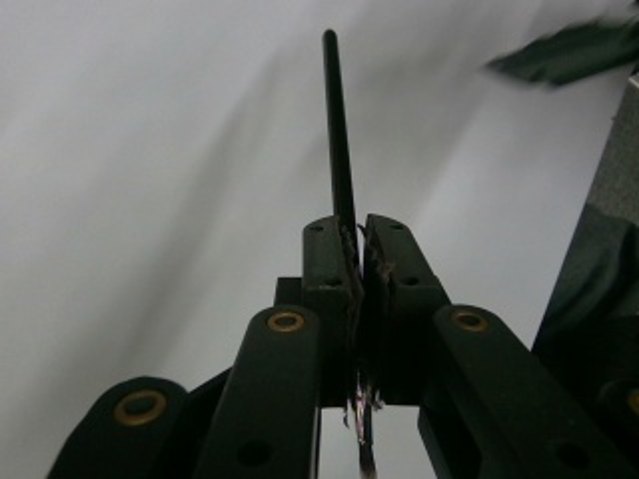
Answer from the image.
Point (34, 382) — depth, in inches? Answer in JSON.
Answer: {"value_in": 7.7}
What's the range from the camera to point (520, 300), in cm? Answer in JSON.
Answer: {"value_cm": 25.6}
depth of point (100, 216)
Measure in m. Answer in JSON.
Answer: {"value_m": 0.215}
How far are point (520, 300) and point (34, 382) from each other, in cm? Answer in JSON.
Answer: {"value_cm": 25.8}
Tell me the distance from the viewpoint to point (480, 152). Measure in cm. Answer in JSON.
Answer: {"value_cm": 26.7}
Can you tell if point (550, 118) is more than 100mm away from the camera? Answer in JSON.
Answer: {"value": true}
